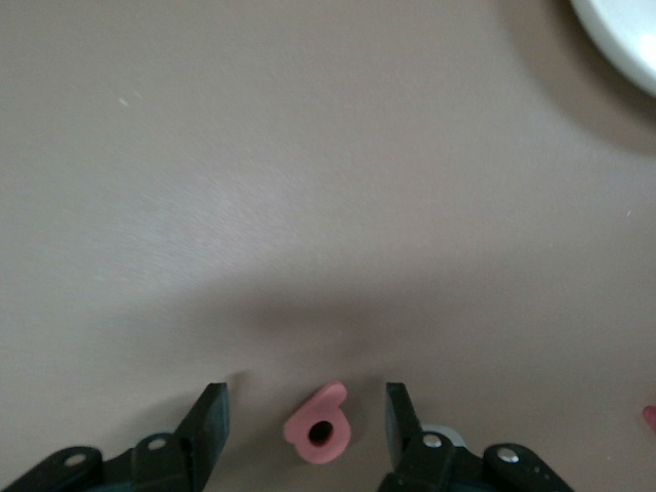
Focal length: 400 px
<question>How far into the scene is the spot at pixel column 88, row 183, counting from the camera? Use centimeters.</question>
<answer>~16.8 cm</answer>
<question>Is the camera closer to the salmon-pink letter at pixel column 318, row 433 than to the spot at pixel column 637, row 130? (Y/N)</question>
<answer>Y</answer>
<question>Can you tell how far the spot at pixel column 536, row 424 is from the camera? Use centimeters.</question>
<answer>~19.4 cm</answer>
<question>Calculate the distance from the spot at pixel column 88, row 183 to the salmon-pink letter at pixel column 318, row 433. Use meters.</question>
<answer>~0.148 m</answer>
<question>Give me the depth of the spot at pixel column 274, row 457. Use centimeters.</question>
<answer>~17.5 cm</answer>
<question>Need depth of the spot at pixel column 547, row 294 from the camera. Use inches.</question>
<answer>~7.8 in</answer>
